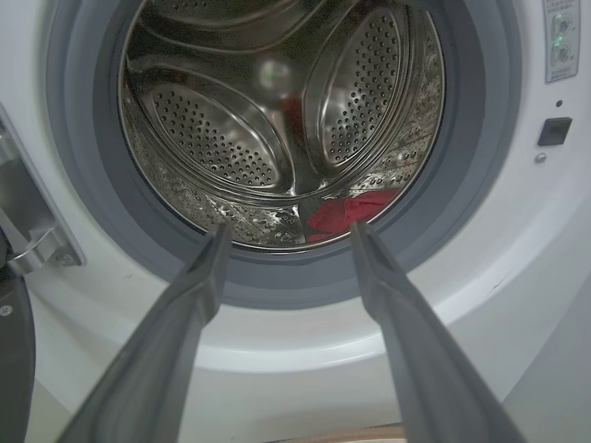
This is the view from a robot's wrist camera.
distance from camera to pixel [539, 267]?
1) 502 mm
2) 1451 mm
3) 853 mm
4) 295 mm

4

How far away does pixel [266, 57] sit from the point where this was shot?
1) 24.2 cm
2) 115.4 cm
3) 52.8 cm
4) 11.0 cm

3

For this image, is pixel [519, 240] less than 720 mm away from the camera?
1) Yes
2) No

1

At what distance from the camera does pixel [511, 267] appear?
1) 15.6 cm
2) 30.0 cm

2

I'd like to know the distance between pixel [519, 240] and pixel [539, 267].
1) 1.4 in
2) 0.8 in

1

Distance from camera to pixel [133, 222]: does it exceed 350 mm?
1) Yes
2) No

2

